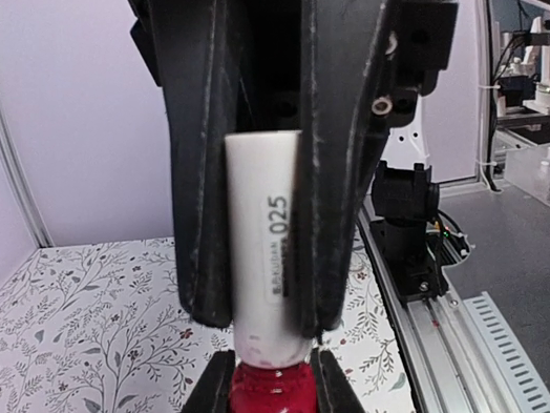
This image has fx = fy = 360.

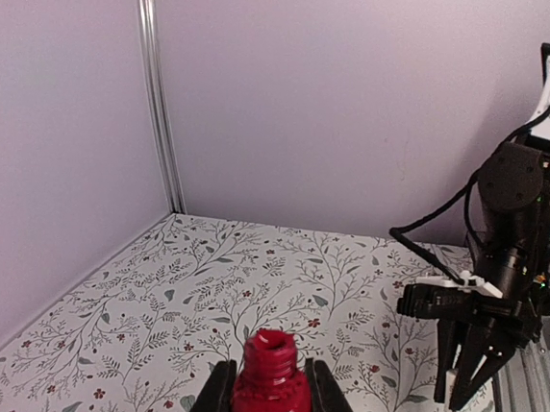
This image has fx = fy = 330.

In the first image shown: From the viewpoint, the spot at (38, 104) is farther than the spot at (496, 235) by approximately 11.8 cm.
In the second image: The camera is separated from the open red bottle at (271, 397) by 6.5 cm.
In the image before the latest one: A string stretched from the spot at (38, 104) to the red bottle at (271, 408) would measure 78.6 cm.
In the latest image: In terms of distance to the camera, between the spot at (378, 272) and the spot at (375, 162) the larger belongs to the spot at (375, 162).
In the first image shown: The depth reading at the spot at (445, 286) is 42.5 cm.
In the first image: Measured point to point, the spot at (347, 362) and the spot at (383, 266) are 17.7 cm apart.
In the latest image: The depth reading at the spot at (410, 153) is 61.4 cm.
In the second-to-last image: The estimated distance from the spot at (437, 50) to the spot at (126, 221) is 74.6 cm.
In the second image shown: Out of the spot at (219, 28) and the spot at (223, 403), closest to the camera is the spot at (223, 403).
